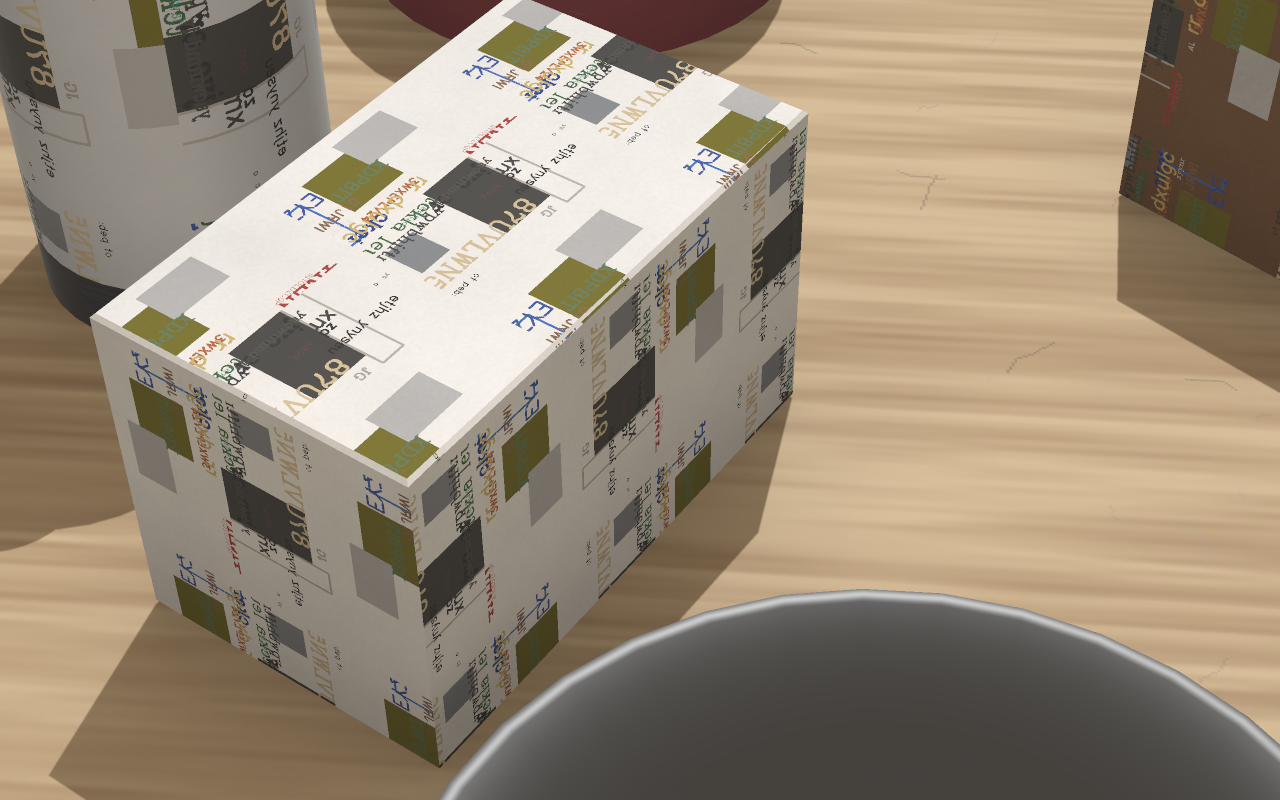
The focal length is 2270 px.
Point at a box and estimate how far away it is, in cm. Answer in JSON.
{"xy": [460, 364], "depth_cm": 37.0}
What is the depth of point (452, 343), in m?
0.374
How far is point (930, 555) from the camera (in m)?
0.439
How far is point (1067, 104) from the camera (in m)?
0.542
